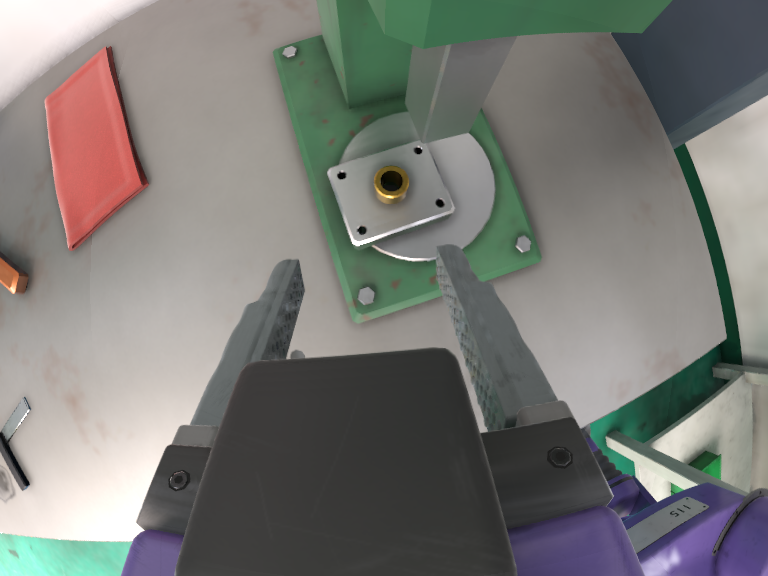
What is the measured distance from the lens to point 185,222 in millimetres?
335

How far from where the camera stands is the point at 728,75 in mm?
382

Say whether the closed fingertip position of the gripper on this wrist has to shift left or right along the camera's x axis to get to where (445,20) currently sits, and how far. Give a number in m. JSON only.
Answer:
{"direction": "right", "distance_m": 0.020}

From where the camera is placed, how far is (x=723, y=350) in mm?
1142

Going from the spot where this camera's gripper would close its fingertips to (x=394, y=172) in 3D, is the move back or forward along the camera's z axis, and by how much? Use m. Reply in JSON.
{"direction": "forward", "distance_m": 0.102}

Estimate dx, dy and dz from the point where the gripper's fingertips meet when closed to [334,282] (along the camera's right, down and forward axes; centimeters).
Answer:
(-3.8, 0.4, 16.6)

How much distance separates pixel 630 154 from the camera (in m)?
0.348

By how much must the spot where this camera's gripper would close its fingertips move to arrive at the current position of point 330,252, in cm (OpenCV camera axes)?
(-4.2, -2.3, 16.8)

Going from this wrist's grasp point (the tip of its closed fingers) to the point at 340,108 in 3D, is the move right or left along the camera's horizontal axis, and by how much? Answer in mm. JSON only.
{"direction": "left", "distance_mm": 34}

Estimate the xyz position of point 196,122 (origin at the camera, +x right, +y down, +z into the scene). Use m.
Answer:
(-0.203, -0.179, 0.342)

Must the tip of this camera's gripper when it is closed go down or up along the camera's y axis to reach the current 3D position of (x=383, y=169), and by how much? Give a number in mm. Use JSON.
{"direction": "up", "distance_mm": 79}

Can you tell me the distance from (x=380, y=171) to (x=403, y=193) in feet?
0.078

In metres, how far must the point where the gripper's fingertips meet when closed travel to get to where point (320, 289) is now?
0.173

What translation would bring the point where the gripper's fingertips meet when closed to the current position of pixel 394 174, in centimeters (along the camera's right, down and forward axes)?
(1.5, -7.7, 10.6)

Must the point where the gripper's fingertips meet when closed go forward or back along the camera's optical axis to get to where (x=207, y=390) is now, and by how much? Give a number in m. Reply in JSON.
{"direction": "back", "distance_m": 0.078}

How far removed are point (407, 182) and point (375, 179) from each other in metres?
0.024

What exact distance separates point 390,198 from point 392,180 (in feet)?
0.089

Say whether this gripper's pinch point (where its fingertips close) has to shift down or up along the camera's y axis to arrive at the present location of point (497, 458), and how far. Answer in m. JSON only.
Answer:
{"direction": "down", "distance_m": 0.037}

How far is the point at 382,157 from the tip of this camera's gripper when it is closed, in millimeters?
151

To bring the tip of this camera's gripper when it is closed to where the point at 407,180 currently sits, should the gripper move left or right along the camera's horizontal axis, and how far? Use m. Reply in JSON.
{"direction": "right", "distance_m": 0.024}
